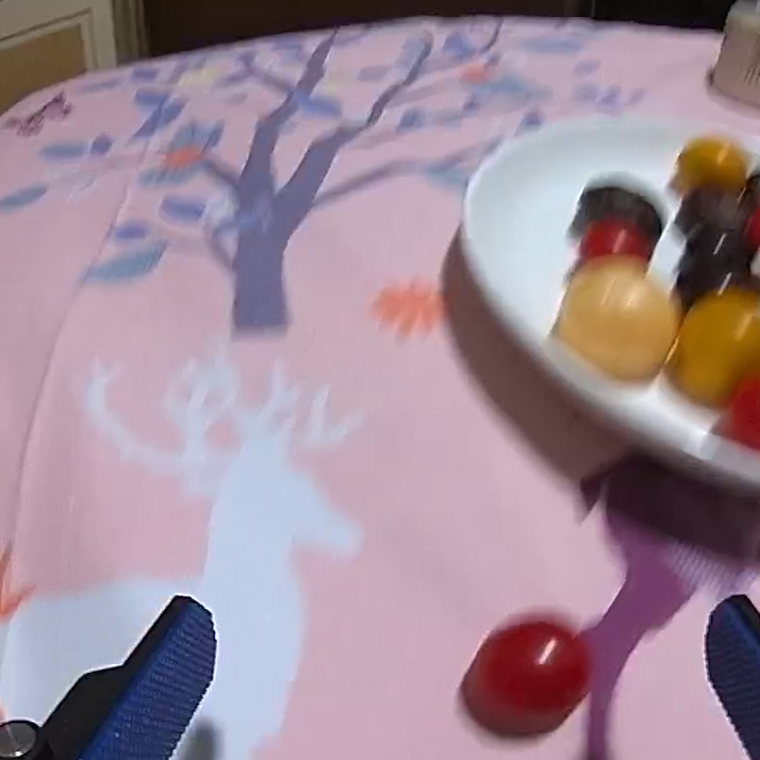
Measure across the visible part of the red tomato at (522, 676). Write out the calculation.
True span ≈ 3.1 cm
Endpoints: (465, 676), (588, 676)
Apparent span = 588 − 465 = 123 px
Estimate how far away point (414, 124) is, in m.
0.382
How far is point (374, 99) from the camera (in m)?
0.409
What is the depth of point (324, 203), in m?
0.312
